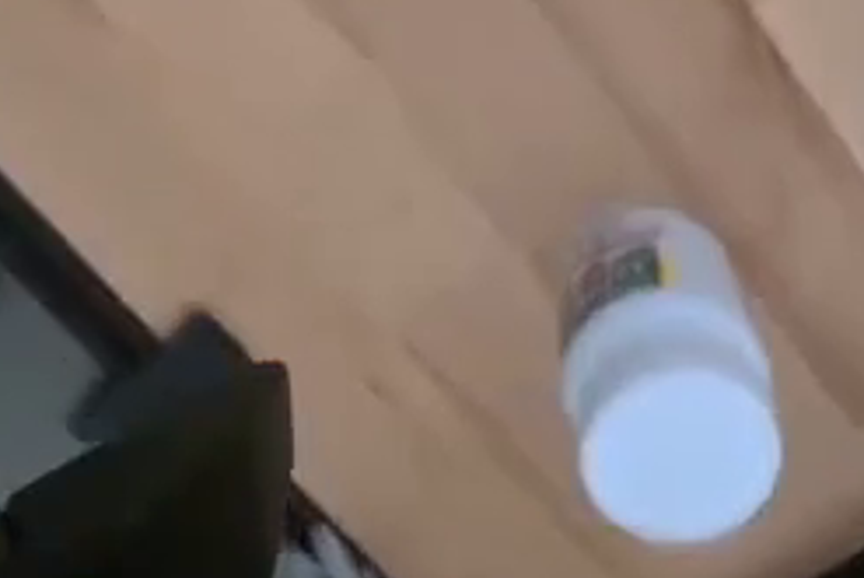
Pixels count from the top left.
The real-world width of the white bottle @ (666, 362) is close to 46 mm.
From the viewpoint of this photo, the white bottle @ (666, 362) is 243 mm away.
